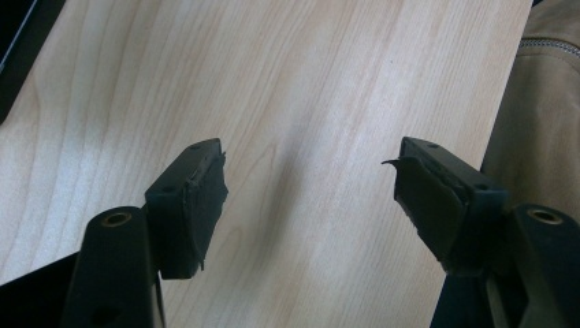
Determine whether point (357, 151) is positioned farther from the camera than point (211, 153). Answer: yes
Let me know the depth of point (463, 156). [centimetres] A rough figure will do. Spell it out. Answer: eighteen centimetres
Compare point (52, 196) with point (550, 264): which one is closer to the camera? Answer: point (550, 264)
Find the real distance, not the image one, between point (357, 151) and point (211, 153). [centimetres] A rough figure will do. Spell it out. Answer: ten centimetres
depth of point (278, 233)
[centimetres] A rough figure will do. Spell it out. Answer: sixteen centimetres
